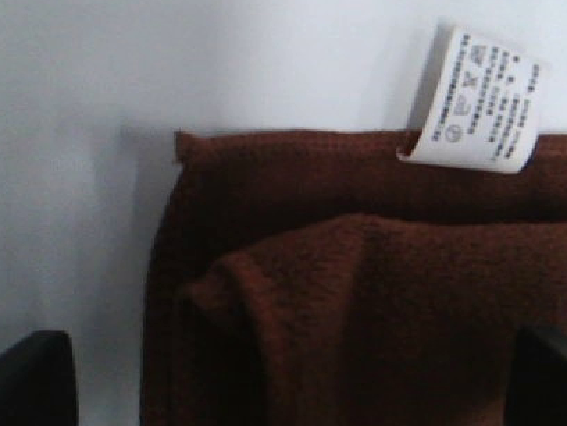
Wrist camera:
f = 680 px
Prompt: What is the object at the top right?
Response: A white printed fabric label

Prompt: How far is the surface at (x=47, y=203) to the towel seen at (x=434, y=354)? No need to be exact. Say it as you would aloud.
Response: Three inches

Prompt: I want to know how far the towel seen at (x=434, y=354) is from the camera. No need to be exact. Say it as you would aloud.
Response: Five inches

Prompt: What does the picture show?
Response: A dark reddish-brown cloth with a white printed label lies partly folded on a pale surface, with dark gripper tips at the lower corners.

